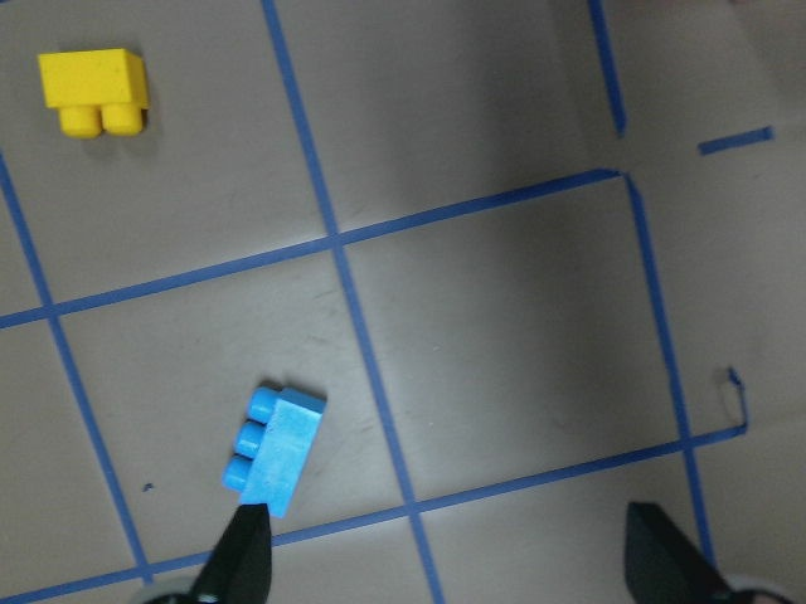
> Is the tool tip left of the blue block near (272,443)?
no
> Forward distance along the gripper's axis, fingertips to the blue block near (272,443)? In cm, please.
28.8
